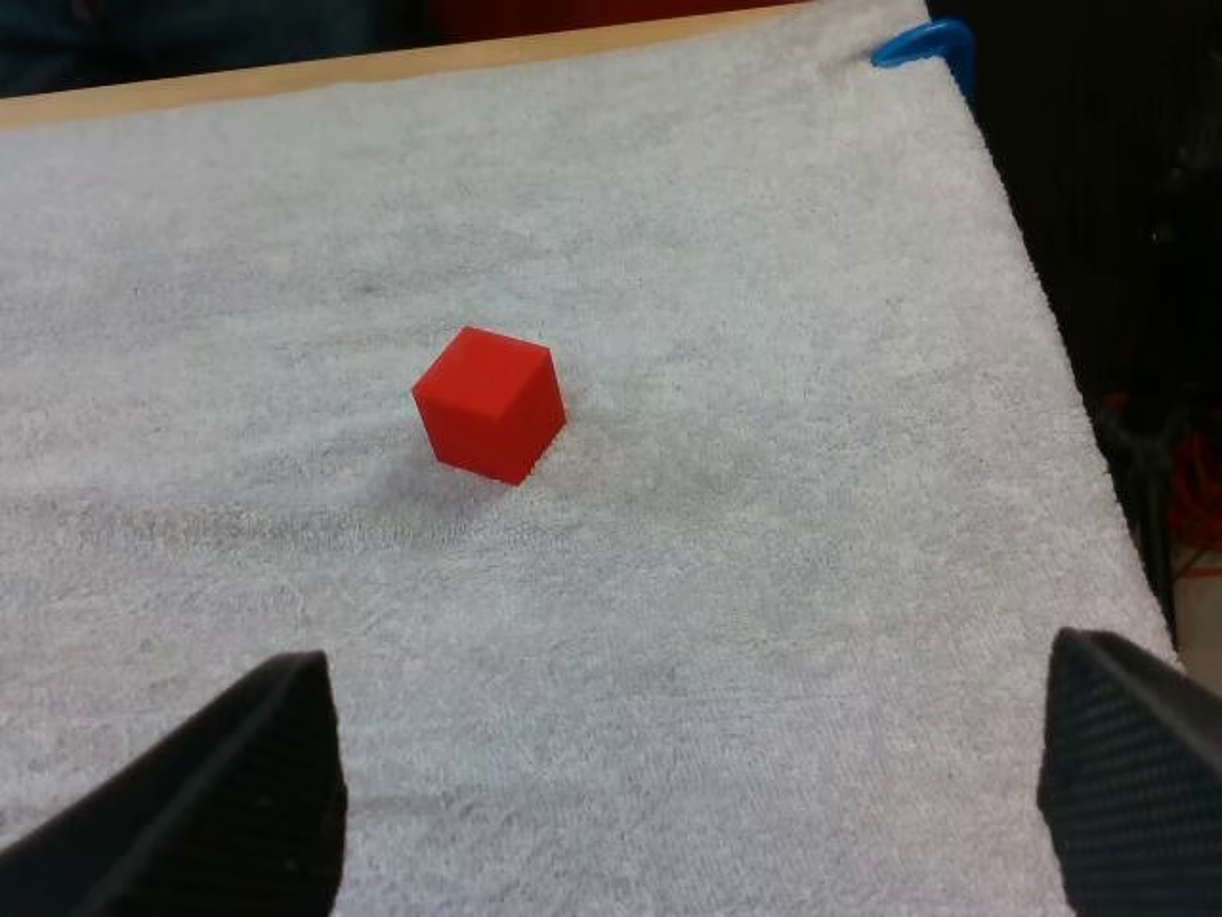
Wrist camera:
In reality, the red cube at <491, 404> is 60 mm wide.
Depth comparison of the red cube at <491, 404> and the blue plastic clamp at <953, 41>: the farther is the blue plastic clamp.
